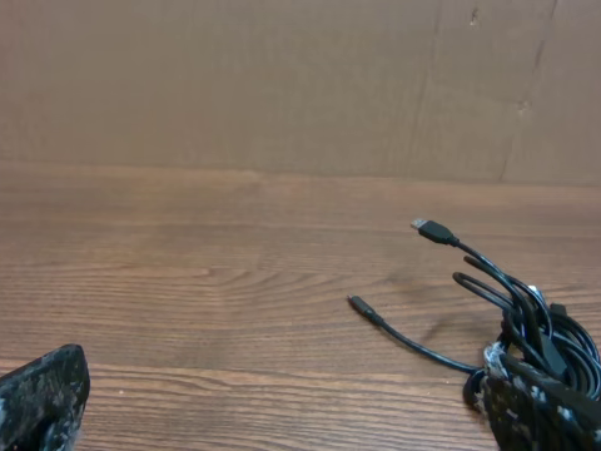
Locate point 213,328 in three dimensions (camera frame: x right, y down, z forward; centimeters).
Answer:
(-7.2, 8.5, 33.4)

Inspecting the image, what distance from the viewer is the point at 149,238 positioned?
0.45 metres

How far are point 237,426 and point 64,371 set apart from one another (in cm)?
20.2

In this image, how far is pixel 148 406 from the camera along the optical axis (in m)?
0.27

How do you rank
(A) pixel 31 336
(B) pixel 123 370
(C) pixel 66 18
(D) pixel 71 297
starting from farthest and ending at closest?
(C) pixel 66 18 → (D) pixel 71 297 → (A) pixel 31 336 → (B) pixel 123 370

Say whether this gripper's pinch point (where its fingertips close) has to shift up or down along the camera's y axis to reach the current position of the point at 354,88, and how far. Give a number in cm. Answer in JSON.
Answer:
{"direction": "up", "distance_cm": 22.4}

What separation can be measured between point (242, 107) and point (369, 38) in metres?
0.20

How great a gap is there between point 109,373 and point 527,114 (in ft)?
1.99

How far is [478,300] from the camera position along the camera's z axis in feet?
1.25

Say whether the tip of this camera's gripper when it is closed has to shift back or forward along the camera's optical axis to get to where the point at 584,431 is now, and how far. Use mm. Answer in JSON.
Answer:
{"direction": "back", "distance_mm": 29}

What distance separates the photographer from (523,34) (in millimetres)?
533

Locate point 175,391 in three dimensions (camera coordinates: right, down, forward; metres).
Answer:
(-0.087, 0.115, 0.280)

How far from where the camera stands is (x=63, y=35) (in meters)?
0.53

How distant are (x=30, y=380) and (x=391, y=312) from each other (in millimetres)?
319

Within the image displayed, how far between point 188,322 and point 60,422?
262 millimetres

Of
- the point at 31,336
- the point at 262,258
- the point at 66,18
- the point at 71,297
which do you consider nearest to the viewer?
the point at 31,336

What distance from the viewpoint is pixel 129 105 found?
578 millimetres

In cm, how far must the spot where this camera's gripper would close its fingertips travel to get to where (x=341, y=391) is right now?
21.2

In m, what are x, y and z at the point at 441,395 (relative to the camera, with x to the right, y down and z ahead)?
(0.100, 0.120, 0.289)

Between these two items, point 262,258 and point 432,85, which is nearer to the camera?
point 262,258

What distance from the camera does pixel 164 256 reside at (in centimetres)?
41.9

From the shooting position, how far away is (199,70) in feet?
1.82

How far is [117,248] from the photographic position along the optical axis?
427mm

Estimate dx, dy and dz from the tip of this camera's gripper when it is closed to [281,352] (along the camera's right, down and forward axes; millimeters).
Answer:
(-12, 65, 220)

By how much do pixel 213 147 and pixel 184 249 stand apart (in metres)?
0.23

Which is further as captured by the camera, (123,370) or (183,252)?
(183,252)

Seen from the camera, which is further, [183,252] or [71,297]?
[183,252]
